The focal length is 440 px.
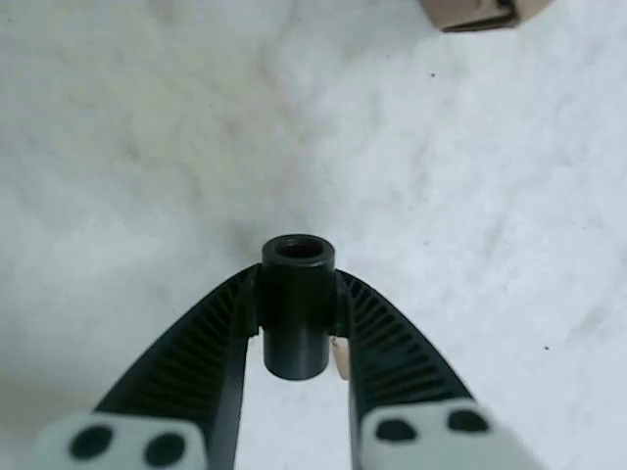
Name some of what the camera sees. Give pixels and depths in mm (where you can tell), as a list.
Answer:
- box (470, 13)
- black sleeve (296, 305): 121 mm

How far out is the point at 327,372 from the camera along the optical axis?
0.543 feet

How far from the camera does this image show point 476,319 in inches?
6.46

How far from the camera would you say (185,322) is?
106mm

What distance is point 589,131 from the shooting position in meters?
0.148

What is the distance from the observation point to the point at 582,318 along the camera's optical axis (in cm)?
16.7

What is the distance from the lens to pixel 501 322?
0.165 m

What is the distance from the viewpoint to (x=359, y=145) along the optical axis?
0.471 feet

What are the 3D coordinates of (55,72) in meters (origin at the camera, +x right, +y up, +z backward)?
(-0.080, 0.048, -0.131)

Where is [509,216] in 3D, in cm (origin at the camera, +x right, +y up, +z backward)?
(6.5, 0.6, -15.4)

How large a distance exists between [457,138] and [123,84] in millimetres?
105

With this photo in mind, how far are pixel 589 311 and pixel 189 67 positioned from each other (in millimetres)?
165

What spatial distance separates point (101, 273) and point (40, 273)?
1.9 centimetres

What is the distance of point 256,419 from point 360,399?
0.098 meters

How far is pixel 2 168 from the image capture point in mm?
137

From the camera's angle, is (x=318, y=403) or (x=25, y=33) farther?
(x=318, y=403)
